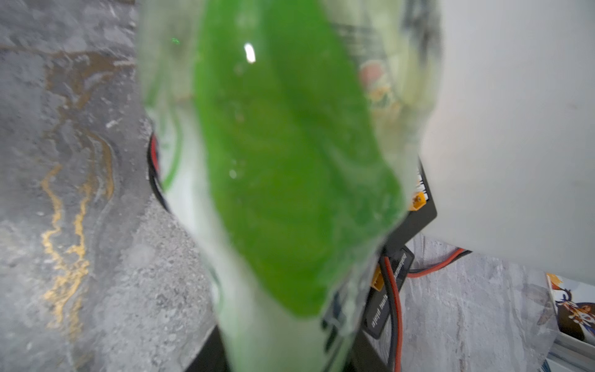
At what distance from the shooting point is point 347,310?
0.137m

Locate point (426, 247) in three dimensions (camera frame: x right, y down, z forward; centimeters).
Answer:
(13.4, 5.9, 20.1)

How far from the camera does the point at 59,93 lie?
0.100 metres

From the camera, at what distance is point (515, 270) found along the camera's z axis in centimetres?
26.9

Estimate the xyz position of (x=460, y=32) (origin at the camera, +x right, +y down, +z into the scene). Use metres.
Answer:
(0.100, -0.080, 0.119)

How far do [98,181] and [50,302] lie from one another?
56 millimetres

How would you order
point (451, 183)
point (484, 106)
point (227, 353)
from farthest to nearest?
1. point (451, 183)
2. point (484, 106)
3. point (227, 353)

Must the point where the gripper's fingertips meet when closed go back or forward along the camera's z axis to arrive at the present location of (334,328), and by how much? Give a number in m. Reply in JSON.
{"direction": "back", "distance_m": 0.028}

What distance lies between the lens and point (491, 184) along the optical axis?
0.126 meters

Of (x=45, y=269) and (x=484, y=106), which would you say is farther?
(x=484, y=106)

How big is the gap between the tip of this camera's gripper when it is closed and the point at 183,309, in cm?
6.6

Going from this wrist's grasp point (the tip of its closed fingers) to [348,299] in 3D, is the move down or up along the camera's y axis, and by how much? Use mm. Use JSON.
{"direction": "down", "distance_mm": 21}

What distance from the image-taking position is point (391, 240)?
13.5cm

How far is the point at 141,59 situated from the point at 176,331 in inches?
5.54

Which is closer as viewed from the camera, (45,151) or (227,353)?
(227,353)

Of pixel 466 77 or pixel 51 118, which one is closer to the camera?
pixel 51 118

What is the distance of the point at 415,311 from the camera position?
0.633 feet

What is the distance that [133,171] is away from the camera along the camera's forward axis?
0.110 meters

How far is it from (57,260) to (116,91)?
0.081 metres

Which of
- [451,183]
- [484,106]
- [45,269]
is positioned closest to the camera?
[45,269]

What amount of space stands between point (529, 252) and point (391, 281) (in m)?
0.077

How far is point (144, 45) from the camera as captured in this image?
113mm

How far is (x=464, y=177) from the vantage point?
0.455 ft

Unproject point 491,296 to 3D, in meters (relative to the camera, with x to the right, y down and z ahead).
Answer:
(0.239, 0.125, 0.244)

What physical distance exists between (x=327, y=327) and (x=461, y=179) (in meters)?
0.137

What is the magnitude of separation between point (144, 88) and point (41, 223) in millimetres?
77

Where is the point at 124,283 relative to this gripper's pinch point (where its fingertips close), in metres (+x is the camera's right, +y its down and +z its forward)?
(-0.085, -0.002, 0.013)
